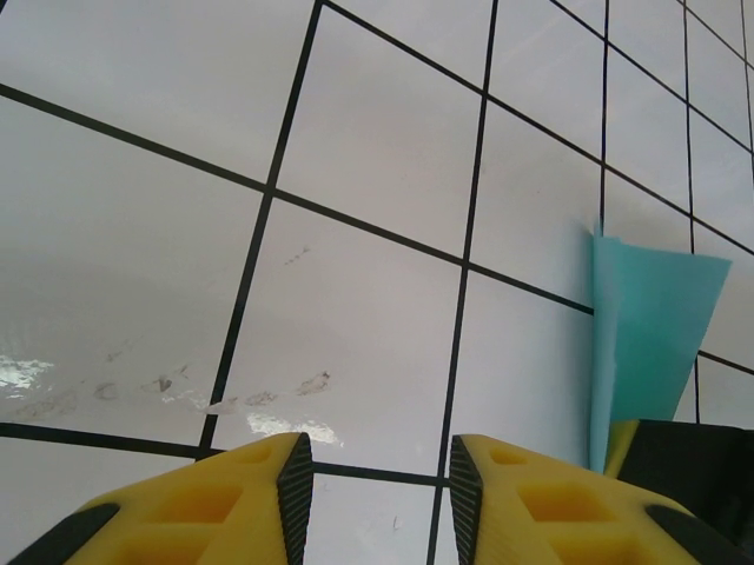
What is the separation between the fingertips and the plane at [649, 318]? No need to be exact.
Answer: That's about 25 centimeters.
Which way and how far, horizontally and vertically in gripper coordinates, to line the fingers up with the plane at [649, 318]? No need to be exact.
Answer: Shift 16 centimeters to the right and 7 centimeters down.
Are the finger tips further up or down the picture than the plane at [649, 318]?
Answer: In the picture, the finger tips appear further down.
